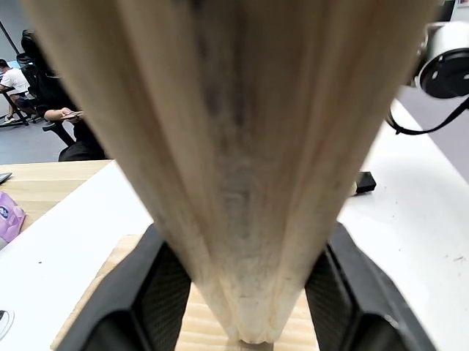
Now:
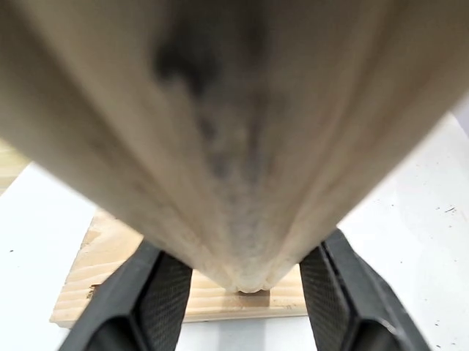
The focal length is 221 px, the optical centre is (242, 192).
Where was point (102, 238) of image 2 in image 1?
hidden
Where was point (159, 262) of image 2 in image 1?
on the gripper
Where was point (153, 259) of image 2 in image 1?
on the gripper
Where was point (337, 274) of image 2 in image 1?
on the gripper
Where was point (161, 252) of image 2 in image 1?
on the gripper
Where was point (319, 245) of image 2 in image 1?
on the gripper
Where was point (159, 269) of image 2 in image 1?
on the gripper
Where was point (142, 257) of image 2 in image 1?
on the gripper
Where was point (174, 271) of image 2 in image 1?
on the gripper
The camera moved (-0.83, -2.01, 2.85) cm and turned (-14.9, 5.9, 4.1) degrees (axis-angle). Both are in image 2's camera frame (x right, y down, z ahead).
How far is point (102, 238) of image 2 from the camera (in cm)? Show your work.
In image 1: hidden, so can't triangulate
Depth ≈ 19.2 cm
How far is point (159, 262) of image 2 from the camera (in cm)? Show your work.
In image 1: it moves with the camera, so can't triangulate
Depth ≈ 6.3 cm
